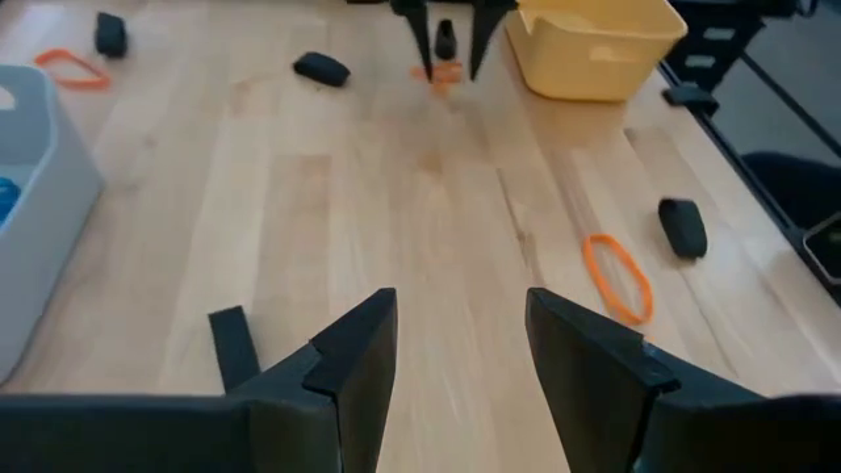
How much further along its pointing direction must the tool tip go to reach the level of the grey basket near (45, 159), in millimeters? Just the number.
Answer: 154
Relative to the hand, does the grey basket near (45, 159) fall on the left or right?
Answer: left
